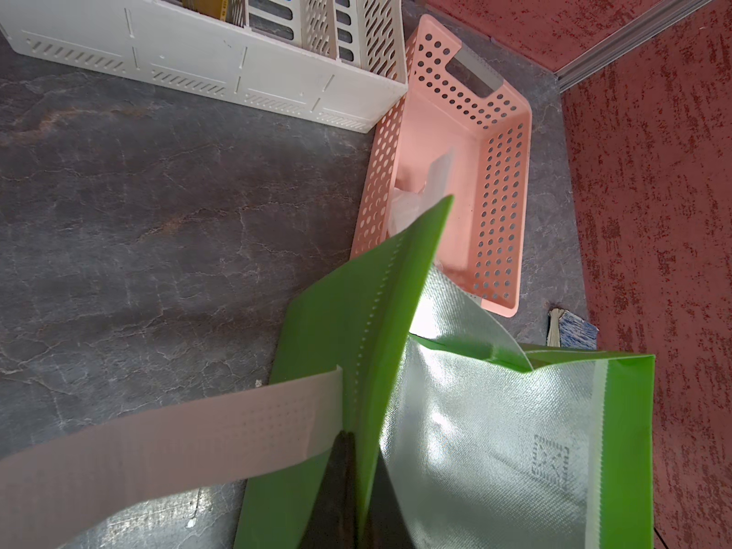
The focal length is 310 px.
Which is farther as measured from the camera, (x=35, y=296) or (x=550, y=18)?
(x=550, y=18)

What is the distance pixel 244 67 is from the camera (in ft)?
0.889

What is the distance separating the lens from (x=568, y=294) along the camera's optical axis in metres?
0.604

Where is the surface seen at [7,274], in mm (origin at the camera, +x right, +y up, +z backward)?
(-265, 0, -218)

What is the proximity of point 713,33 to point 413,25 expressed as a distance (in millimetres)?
514

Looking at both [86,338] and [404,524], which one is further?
[86,338]

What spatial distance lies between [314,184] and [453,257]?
226 millimetres

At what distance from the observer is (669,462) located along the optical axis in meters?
0.588

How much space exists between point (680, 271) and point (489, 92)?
0.475 m

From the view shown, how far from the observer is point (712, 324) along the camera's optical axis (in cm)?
53.9

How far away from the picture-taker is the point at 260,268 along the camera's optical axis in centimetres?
31.3

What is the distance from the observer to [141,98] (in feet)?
0.898

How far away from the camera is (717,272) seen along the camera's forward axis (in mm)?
533

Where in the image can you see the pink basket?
[504,191]

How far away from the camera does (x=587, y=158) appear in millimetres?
693

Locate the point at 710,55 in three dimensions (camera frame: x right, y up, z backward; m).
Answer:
(0.579, 0.346, -0.535)

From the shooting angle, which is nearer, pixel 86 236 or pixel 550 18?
pixel 86 236

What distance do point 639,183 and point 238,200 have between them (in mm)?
737
